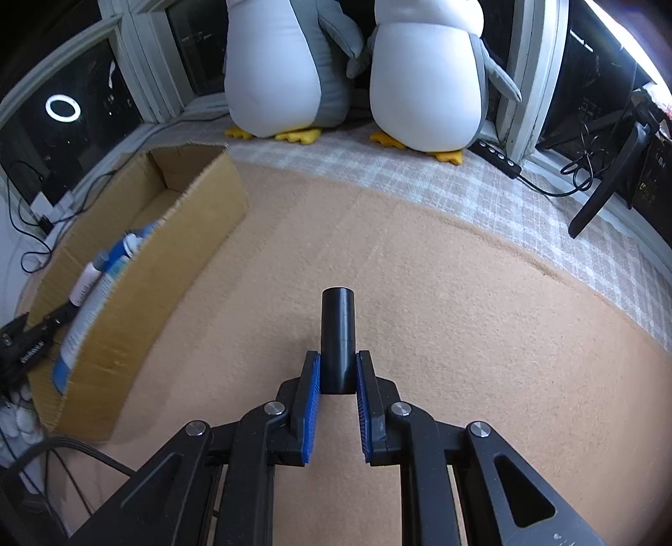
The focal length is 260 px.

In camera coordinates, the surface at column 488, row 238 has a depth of 182 mm.
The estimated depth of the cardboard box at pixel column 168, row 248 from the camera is 145 mm.
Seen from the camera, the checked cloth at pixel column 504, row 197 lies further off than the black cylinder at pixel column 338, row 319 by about 84 mm.
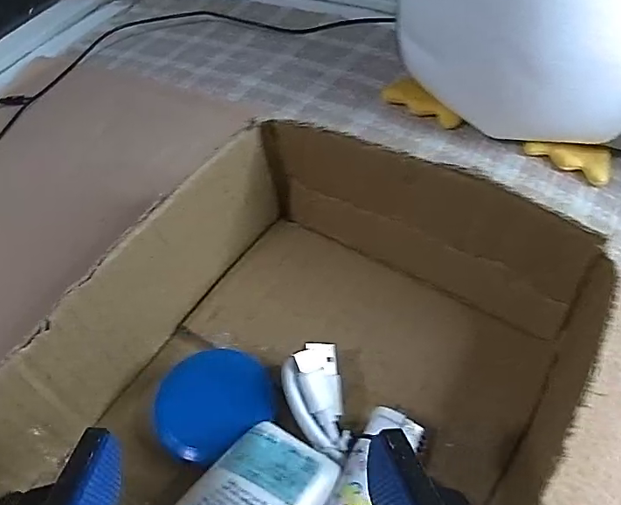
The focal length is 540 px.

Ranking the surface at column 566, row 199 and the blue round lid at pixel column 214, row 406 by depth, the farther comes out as the surface at column 566, row 199.
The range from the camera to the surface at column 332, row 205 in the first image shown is 210 mm.
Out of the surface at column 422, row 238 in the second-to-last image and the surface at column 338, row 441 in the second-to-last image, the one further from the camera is the surface at column 422, row 238 in the second-to-last image.
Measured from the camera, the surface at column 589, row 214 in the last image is 274 mm away.
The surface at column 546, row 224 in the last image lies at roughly 190 mm from the camera.
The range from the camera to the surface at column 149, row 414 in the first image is 138 mm.
